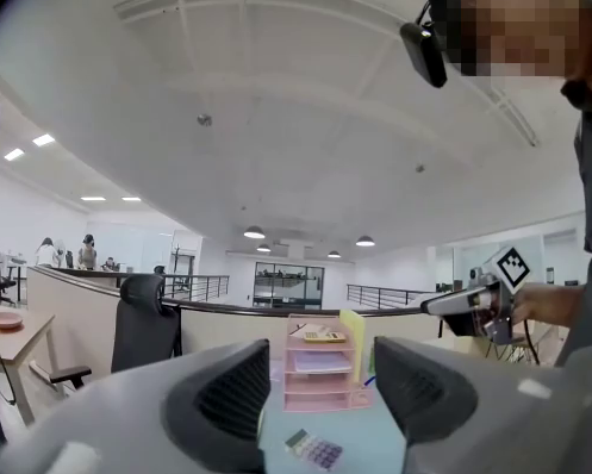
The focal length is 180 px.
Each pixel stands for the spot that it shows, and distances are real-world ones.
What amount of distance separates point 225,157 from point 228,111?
110.5 cm

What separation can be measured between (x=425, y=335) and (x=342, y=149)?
2.94 m

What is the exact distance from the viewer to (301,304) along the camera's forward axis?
23.567 feet

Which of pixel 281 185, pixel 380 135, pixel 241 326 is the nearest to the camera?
pixel 241 326

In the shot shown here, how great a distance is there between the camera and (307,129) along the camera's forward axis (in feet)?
8.56

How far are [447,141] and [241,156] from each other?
11.746 ft

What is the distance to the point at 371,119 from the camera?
7.304 feet

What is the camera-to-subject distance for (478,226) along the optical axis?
257.2cm

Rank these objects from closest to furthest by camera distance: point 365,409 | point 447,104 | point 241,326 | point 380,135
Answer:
point 365,409 → point 241,326 → point 447,104 → point 380,135

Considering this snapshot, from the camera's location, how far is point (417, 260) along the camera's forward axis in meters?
4.50

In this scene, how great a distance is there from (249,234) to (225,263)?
3.48 meters

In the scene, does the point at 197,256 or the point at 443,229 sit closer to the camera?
the point at 443,229

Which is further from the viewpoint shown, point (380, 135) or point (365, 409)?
point (380, 135)

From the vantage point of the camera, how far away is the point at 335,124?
2.45 metres

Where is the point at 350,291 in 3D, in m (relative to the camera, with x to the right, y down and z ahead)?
(2.395, 2.396, 7.433)

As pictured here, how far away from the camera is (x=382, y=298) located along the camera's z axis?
5420mm

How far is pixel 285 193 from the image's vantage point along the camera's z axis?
14.675ft

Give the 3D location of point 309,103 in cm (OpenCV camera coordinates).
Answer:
(12.7, -183.5, 218.1)

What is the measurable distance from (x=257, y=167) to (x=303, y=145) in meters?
1.12

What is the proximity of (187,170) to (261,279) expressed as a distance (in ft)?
16.45

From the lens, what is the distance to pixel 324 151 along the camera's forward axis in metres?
3.01

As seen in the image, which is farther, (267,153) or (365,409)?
(267,153)

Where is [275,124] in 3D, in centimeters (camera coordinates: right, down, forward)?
(-34.6, -173.2, 258.6)
